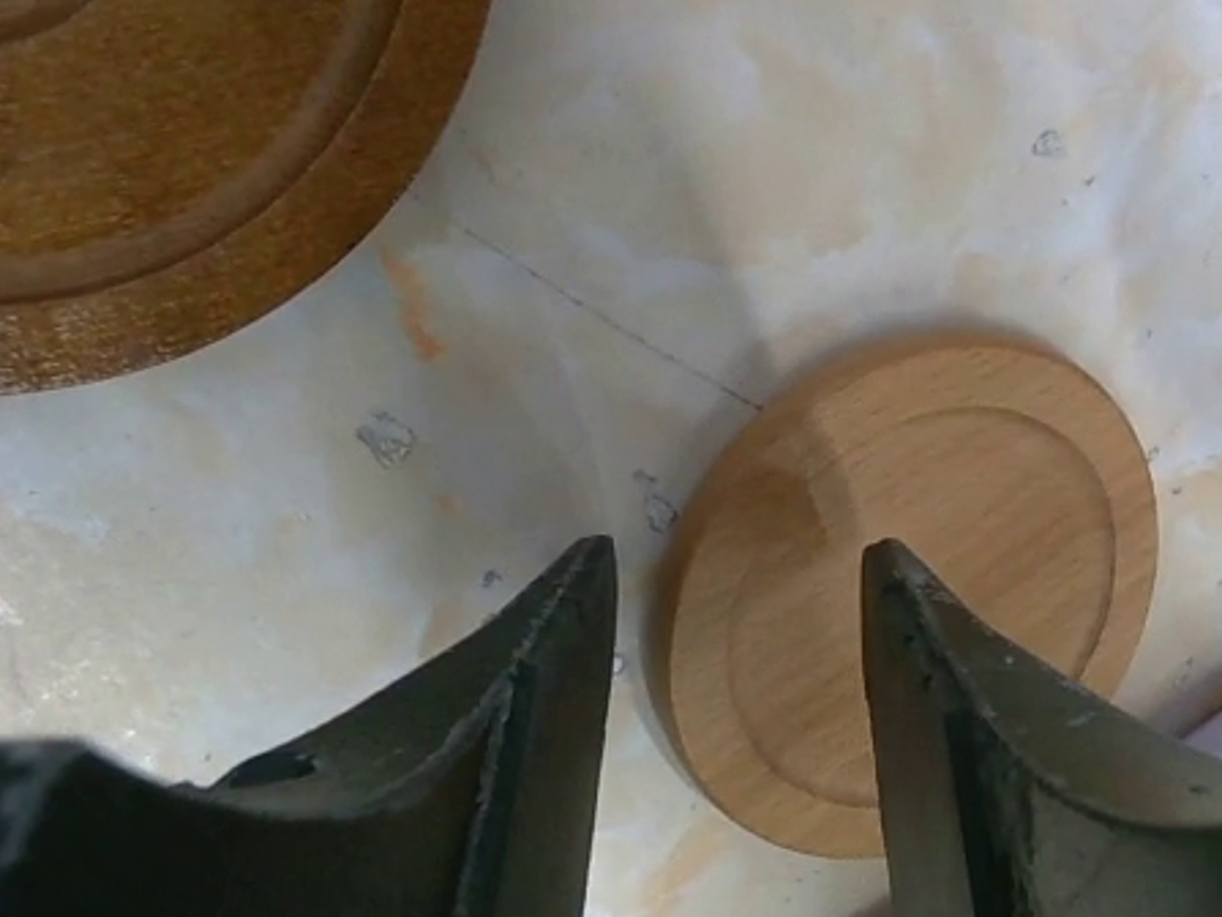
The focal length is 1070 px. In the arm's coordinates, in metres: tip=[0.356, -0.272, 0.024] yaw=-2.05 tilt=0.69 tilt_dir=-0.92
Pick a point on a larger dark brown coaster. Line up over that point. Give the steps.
Larger dark brown coaster: pixel (121, 20)
Going straight down, the gripper lands at: (730, 559)
Error right in the picture ≈ -0.066 m
Error up in the picture ≈ 0.069 m
Picture right, in the arm's axes = (cos(yaw), sin(yaw)) = (cos(-2.05), sin(-2.05)) = (-0.461, -0.887)
Picture up, in the arm's axes = (-sin(yaw), cos(yaw)) = (0.887, -0.461)
Move = error right · picture right + error up · picture up = -0.066 · (-0.461, -0.887) + 0.069 · (0.887, -0.461) = (0.092, 0.027) m
Target = tip + move = (0.356, -0.272) + (0.092, 0.027) = (0.448, -0.245) m
Length of the move = √(0.092² + 0.027²) = 0.096 m
Lined up before moving (within 0.02 m)? 0.096 ≥ 0.02, so no
